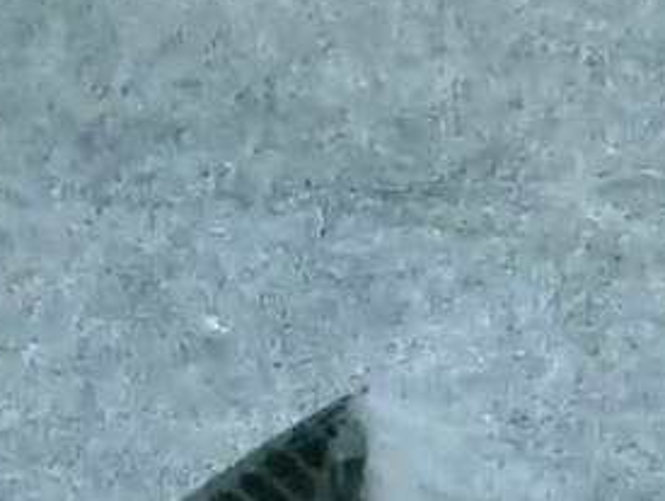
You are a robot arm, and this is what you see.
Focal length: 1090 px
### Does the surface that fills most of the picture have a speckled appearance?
Yes, the surface is covered in small light and dark specks.

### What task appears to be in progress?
No clear task is visible.

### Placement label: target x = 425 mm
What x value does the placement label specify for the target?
425 mm

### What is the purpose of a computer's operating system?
An operating system manages a computer's hardware and allows other programs to run on it.

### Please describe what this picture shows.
The picture shows a blurry, speckled blue-grey surface with a dark, pointed object with a ribbed pattern entering from the bottom edge.

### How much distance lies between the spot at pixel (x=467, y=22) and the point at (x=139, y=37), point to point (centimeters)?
8.2 centimetres.

